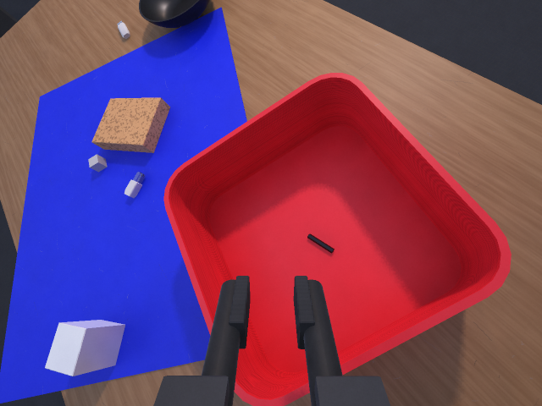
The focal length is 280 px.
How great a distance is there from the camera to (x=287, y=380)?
0.831 feet

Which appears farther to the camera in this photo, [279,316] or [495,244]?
[279,316]

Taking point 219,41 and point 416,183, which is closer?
point 416,183

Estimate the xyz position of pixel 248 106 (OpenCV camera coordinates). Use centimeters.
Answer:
(-3.3, -14.1, 41.3)

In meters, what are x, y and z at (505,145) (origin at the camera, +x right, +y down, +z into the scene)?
(0.245, -0.061, 0.293)

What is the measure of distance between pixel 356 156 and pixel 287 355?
0.765 ft

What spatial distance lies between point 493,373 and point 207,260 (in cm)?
27.5

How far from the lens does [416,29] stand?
1105 mm

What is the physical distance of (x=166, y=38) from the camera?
52.2cm

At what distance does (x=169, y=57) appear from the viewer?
50.2 cm

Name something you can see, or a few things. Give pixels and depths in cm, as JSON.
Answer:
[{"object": "block", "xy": [85, 347], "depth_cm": 30.5}, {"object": "box", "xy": [131, 124], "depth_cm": 43.6}, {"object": "cube", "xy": [97, 162], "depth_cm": 44.4}, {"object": "plug", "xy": [135, 185], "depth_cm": 41.1}, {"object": "bin", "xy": [347, 203], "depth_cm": 31.8}]

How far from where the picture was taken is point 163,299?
1.155 ft

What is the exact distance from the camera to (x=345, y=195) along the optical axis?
1.056 feet

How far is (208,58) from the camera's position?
1.540 ft

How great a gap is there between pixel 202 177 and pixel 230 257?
102mm

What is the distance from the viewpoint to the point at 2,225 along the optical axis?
147.9 centimetres

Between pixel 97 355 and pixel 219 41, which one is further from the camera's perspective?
pixel 219 41

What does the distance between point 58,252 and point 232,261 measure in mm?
297
